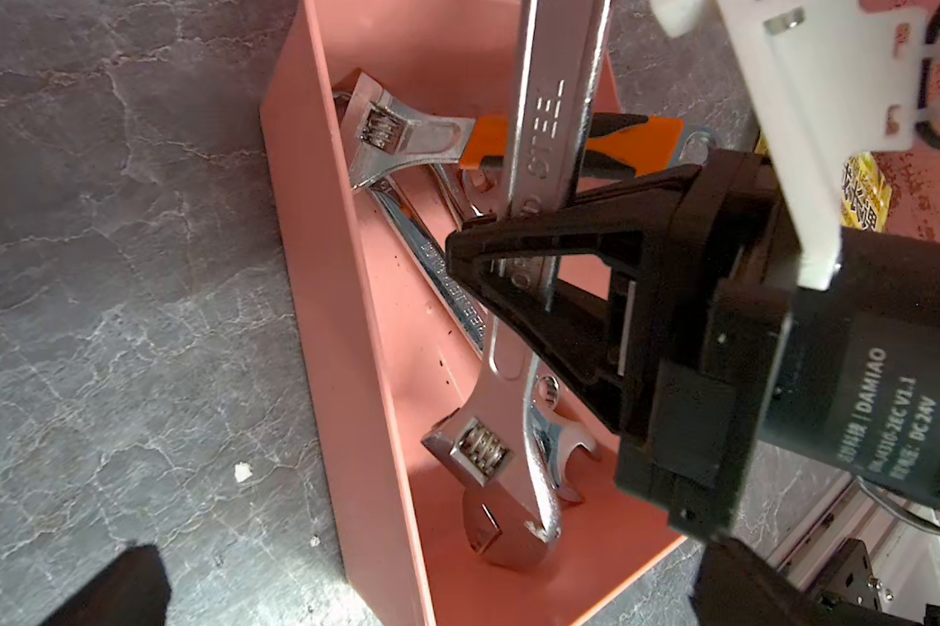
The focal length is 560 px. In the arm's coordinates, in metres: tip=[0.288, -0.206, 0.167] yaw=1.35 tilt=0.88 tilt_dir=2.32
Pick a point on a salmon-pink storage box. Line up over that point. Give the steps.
Salmon-pink storage box: at (474, 617)
Spot straight below the gripper: (214, 466)
Error right in the image ~ 0.085 m
Error up in the image ~ -0.052 m
Image right, in the arm's axes = (cos(yaw), sin(yaw)) = (cos(1.35), sin(1.35)) = (0.219, 0.976)
Image up, in the arm's axes = (-sin(yaw), cos(yaw)) = (-0.976, 0.219)
Move = error right * image right + error up * image up = 0.085 * (0.219, 0.976) + (-0.052) * (-0.976, 0.219) = (0.069, 0.072) m
New position = tip + move = (0.288, -0.206) + (0.069, 0.072) = (0.357, -0.134) m
Length of the move = sqrt(0.069**2 + 0.072**2) = 0.100 m
Lined up before the move (within 0.02 m)? 0.100 >= 0.02, so no
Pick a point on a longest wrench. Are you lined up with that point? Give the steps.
Longest wrench: at (484, 445)
Spot straight below the gripper: (214, 466)
Error right in the image ~ 0.089 m
Error up in the image ~ 0.007 m
Image right, in the arm's axes = (cos(yaw), sin(yaw)) = (cos(1.35), sin(1.35)) = (0.219, 0.976)
Image up, in the arm's axes = (-sin(yaw), cos(yaw)) = (-0.976, 0.219)
Move = error right * image right + error up * image up = 0.089 * (0.219, 0.976) + 0.007 * (-0.976, 0.219) = (0.013, 0.088) m
New position = tip + move = (0.288, -0.206) + (0.013, 0.088) = (0.301, -0.118) m
Length of the move = sqrt(0.013**2 + 0.088**2) = 0.089 m
Lined up (within 0.02 m)? 0.089 >= 0.02, so no
